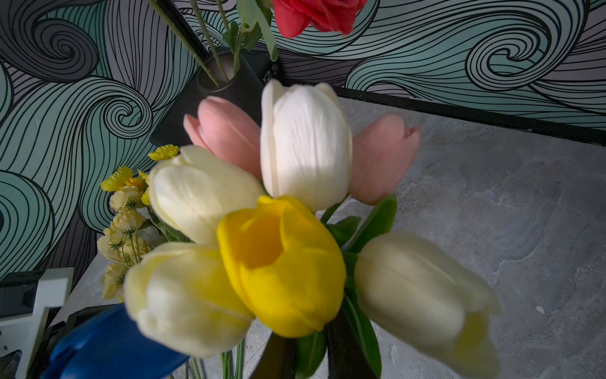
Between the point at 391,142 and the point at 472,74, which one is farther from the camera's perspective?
the point at 472,74

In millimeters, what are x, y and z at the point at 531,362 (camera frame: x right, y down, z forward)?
(274, 201, 260)

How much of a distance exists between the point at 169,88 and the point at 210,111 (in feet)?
2.025

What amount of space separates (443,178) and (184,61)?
681 mm

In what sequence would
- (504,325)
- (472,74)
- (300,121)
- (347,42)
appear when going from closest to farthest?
(300,121), (504,325), (472,74), (347,42)

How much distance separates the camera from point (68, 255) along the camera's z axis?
0.490 metres

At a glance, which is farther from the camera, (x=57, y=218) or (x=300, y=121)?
(x=57, y=218)

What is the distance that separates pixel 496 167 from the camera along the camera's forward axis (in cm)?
35.0

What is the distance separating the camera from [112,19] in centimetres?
44.1

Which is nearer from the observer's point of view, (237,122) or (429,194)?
(237,122)

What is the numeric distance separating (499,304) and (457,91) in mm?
342

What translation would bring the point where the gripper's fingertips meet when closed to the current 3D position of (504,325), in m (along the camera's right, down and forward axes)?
(0.256, 0.119, 0.184)

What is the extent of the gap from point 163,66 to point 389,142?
663 mm

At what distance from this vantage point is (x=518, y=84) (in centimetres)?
35.1

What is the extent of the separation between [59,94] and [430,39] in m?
0.691

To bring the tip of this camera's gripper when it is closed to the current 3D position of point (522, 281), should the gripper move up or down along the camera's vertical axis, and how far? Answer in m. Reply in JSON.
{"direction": "down", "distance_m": 0.070}

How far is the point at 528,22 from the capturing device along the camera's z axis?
287 millimetres

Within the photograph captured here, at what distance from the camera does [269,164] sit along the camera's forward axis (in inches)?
2.78

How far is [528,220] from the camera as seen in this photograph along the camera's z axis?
0.313 metres

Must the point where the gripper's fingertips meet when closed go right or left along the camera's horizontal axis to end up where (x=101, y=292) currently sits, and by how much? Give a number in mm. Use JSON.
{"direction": "left", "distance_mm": 457}

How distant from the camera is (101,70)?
449mm

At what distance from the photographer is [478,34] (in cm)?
32.3

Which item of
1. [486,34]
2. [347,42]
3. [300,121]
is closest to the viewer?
[300,121]

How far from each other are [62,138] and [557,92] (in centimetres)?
89.7

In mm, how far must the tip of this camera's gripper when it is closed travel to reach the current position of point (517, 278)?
355

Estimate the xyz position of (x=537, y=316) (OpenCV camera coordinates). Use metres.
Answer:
(0.296, 0.156, 0.274)

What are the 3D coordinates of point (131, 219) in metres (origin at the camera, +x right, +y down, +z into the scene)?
(-0.345, 0.058, 0.413)
